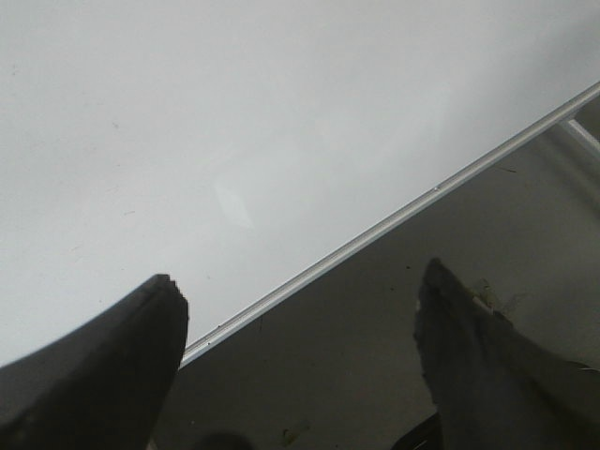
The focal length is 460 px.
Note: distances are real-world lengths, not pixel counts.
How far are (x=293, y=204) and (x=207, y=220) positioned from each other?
3.13 inches

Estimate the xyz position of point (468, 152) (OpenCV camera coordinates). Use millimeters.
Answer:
(174, -54, 481)

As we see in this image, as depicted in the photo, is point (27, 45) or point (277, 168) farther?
point (277, 168)

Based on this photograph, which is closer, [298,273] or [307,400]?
[298,273]

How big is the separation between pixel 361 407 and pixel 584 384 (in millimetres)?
1076

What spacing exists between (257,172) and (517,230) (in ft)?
3.25

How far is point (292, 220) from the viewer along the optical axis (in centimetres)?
42.6

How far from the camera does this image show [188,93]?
1.090 ft

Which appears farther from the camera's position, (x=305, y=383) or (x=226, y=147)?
(x=305, y=383)

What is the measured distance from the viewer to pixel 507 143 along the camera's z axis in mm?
498

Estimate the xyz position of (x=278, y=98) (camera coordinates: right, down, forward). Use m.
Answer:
(-0.017, -0.083, 0.363)

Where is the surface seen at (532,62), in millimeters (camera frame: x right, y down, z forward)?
(227, -139, 456)

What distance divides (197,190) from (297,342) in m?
0.83

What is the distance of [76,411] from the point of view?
0.07 metres

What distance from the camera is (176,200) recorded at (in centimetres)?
36.7

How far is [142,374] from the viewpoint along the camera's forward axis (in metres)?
0.09

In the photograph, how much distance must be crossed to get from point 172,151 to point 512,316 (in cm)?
100.2

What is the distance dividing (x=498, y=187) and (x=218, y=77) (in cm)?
106.7

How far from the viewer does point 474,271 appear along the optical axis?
114.5cm

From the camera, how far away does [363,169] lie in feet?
1.42

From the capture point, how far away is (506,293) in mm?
1115

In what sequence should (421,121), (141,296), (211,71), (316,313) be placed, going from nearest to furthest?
(141,296)
(211,71)
(421,121)
(316,313)

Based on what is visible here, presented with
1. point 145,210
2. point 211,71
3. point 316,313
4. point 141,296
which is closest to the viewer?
point 141,296
